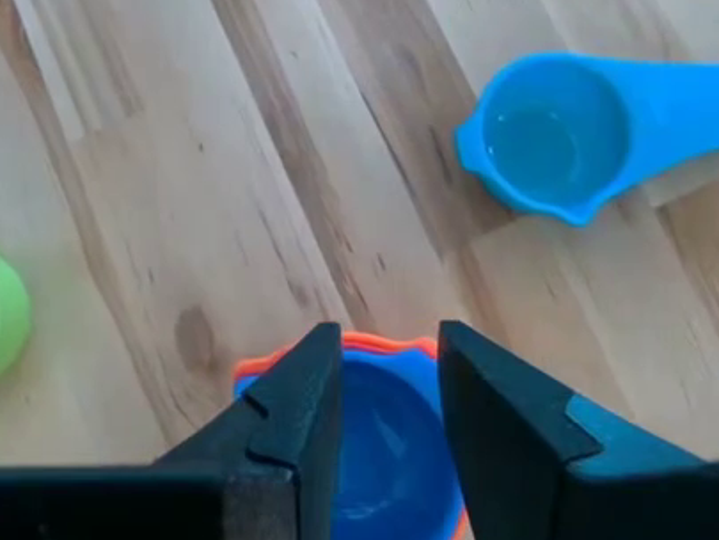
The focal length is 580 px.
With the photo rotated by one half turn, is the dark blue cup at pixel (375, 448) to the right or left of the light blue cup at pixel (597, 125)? right
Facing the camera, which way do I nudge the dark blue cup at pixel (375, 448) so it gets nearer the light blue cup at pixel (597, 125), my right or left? left
